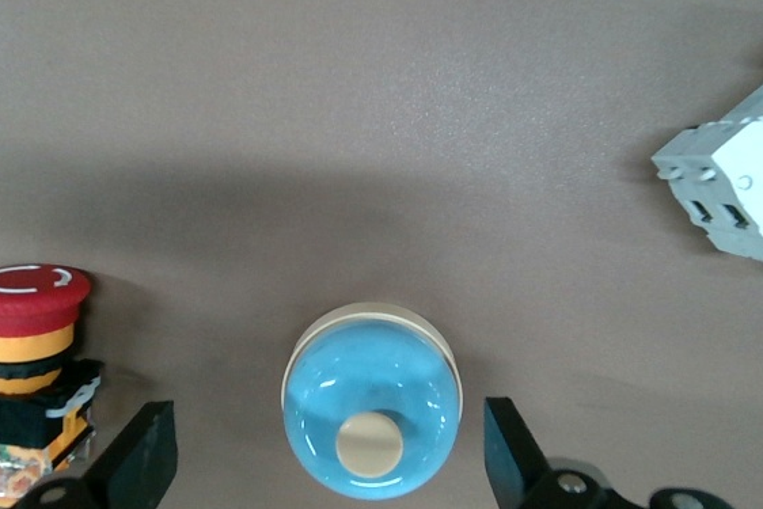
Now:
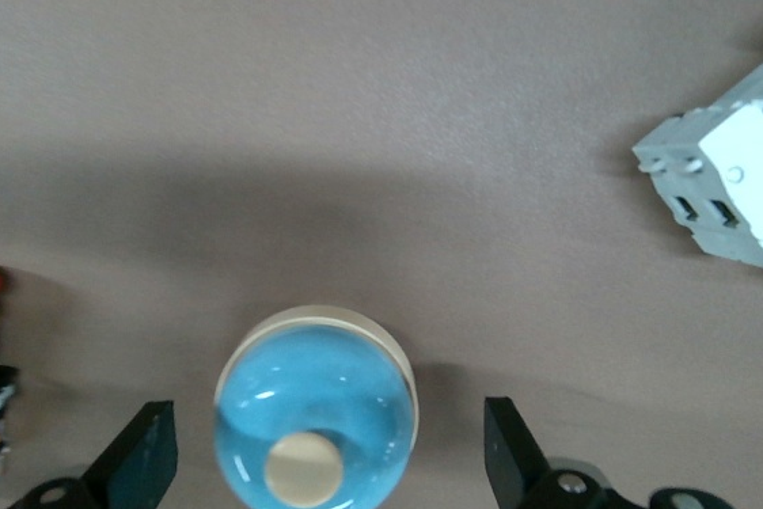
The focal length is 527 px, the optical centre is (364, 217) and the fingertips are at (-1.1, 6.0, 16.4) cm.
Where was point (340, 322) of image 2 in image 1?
[391, 317]
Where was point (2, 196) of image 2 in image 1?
[89, 209]
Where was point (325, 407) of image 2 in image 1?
[385, 390]
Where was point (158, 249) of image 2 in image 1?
[225, 253]
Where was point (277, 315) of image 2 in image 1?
[335, 311]
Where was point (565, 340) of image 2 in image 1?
[592, 330]
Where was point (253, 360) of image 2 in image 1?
[316, 352]
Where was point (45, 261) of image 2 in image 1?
[127, 266]
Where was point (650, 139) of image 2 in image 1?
[668, 149]
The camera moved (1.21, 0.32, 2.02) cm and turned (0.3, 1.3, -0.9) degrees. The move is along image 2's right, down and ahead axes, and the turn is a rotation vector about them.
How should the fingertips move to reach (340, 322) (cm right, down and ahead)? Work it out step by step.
Same point in image 1: (391, 317)
Lens distortion: small
Without the rotation = (391, 317) rotated by (-0.3, -1.3, 0.9) degrees = (377, 320)
Parallax in x = 377 - 340 = 37 px
Pixels from centre = 377 - 364 = 13 px
Depth = (focal length * move right - pixels from centre * move ahead) / parallax = (527 * 1.21 - 13 * 2.02) / 37 = (637.67 - 26.26) / 37 = 611.41 / 37 = 16.5 cm
Right of the camera = (x - centre x) * depth / focal length = (340 - 364) * 16.5 / 527 = -0.8 cm
Down from the camera = (y - centre y) * depth / focal length = (322 - 217) * 16.5 / 527 = 3.3 cm
From the fingertips = (right, down, depth) - fingertips = (-0.8, 3.3, 16.5) - (-1.1, 6.0, 16.4) = (0.3, -2.7, 0.1) cm
Between the fingers? no
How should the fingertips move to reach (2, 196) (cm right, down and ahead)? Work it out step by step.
Same point in image 1: (89, 209)
Lens distortion: small
Without the rotation = (89, 209) rotated by (-0.3, -1.3, 0.9) degrees = (74, 207)
Parallax in x = 74 - 2 = 72 px
Pixels from centre = 74 - 364 = -290 px
Depth = (focal length * move right - pixels from centre * move ahead) / parallax = (527 * 1.21 - (-290) * 2.02) / 72 = (637.67 - (-585.8)) / 72 = 1223.47 / 72 = 17.0 cm
Right of the camera: about -11.9 cm
Down from the camera: about -0.7 cm
From the fingertips = (right, down, depth) - fingertips = (-11.9, -0.7, 17.0) - (-1.1, 6.0, 16.4) = (-10.8, -6.7, 0.6) cm
Between the fingers? no
